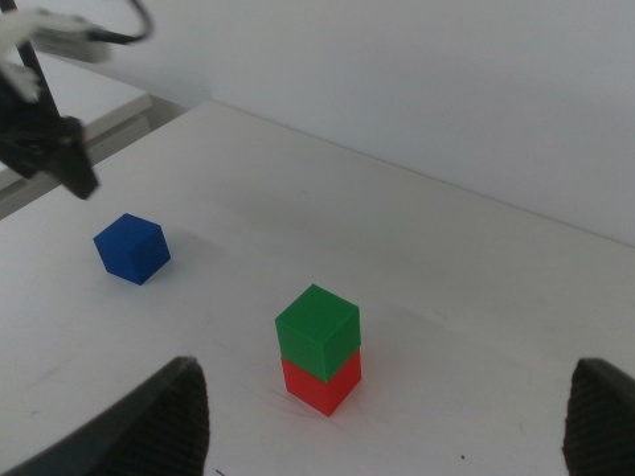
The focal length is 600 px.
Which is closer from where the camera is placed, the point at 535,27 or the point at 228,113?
the point at 535,27

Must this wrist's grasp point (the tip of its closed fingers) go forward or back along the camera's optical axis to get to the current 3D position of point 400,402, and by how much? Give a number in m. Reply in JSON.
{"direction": "forward", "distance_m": 0.418}

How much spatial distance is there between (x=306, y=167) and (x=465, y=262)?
0.871 ft

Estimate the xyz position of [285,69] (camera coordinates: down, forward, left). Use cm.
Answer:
(-24.1, 86.2, 4.6)

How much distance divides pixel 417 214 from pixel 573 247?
183 mm

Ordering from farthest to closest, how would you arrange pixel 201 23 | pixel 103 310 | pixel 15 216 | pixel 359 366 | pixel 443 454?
1. pixel 201 23
2. pixel 15 216
3. pixel 103 310
4. pixel 359 366
5. pixel 443 454

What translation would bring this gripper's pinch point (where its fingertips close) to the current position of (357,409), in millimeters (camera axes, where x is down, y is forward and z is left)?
(123, 421, -22)

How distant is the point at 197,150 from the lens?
2.812 feet

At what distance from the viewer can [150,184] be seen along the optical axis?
2.628 ft

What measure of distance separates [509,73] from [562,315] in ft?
0.871

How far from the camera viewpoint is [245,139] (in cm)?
87.1

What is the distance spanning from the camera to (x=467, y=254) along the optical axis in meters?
0.665

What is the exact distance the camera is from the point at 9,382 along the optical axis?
1.958 ft

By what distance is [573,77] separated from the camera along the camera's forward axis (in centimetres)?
60.0

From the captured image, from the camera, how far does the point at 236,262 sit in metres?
0.676

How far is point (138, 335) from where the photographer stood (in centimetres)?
62.0

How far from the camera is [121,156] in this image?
2.825ft

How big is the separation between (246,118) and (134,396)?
853 millimetres

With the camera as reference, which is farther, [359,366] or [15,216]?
[15,216]

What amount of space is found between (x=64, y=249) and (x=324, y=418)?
388 mm

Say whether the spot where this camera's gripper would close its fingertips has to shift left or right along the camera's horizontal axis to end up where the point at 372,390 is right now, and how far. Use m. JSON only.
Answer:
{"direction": "right", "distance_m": 0.036}

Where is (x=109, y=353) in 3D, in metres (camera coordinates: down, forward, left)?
(0.114, 0.607, 0.204)

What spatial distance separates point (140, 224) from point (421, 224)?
1.041 ft

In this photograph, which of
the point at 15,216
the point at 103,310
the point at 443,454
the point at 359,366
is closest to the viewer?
the point at 443,454

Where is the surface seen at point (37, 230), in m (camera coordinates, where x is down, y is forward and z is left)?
(-0.009, 0.758, 0.340)

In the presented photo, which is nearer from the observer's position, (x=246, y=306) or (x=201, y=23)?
(x=246, y=306)

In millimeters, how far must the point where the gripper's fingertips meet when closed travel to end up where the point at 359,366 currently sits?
438
